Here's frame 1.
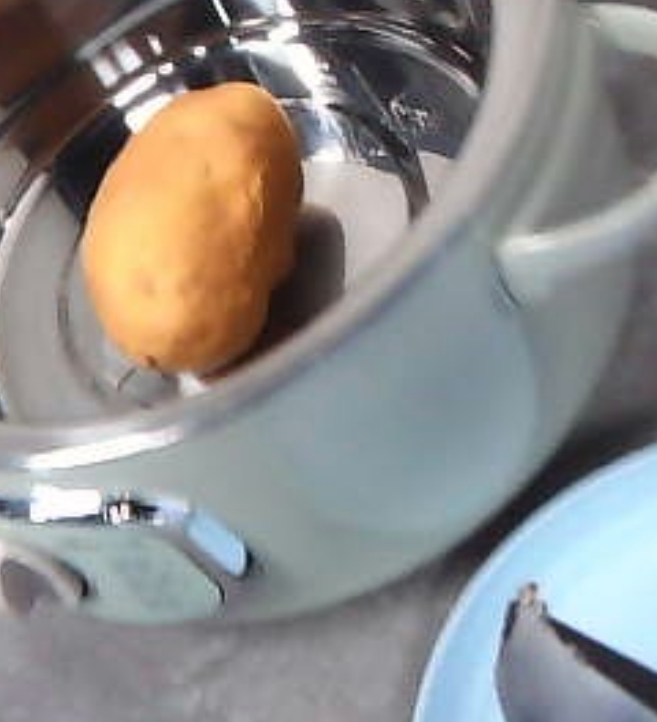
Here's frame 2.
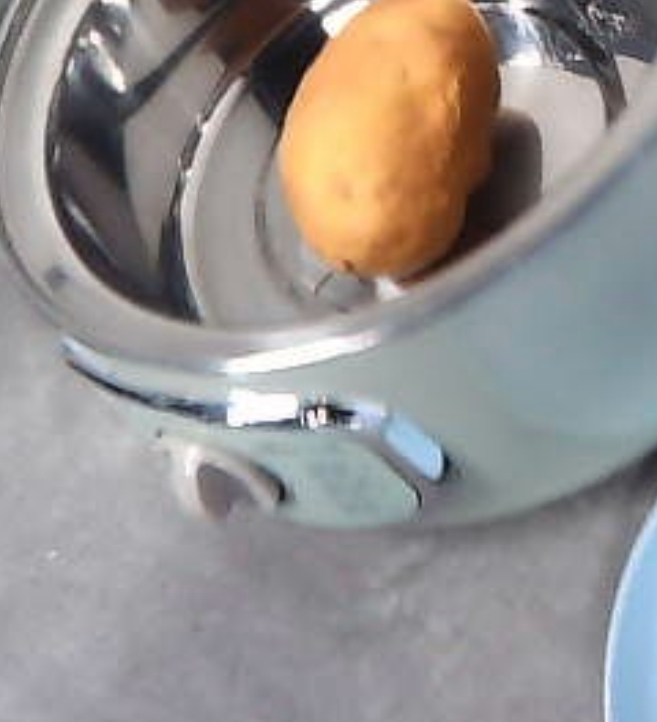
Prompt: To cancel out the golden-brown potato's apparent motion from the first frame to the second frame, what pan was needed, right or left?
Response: Right

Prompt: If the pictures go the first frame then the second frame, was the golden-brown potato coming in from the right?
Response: No

